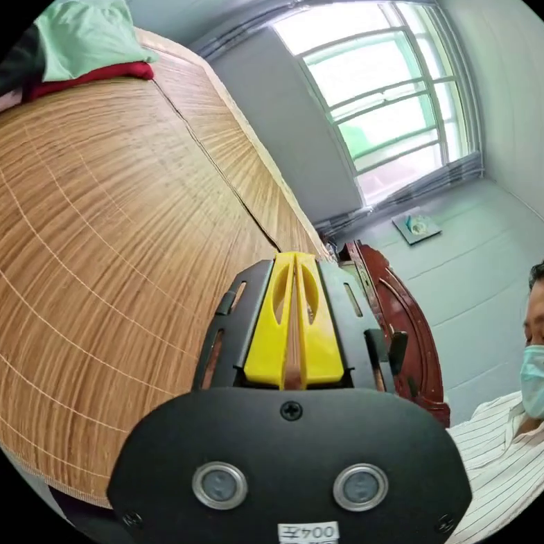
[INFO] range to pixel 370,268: 2185 mm
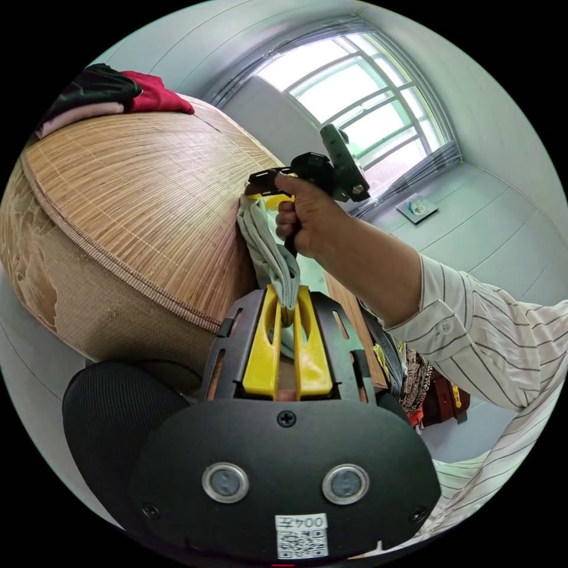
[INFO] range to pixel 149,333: 150 mm
